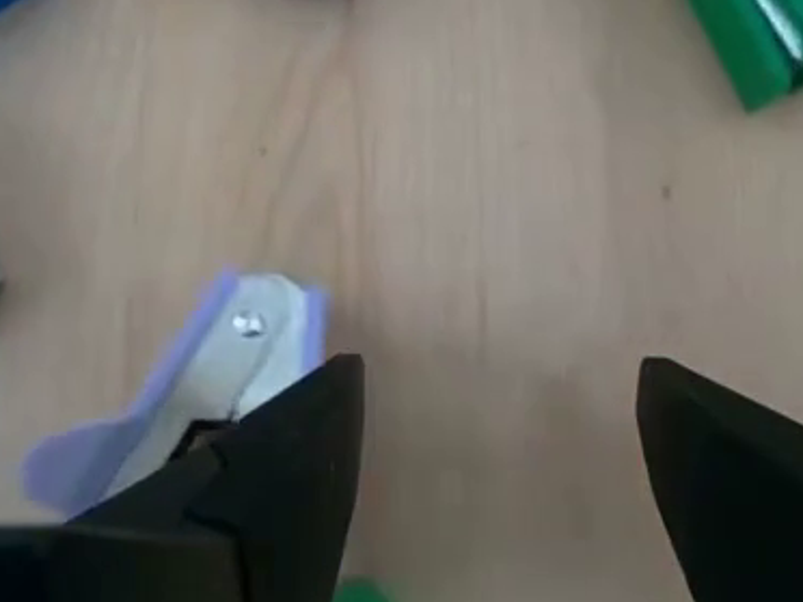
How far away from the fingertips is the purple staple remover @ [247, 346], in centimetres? 5 cm.
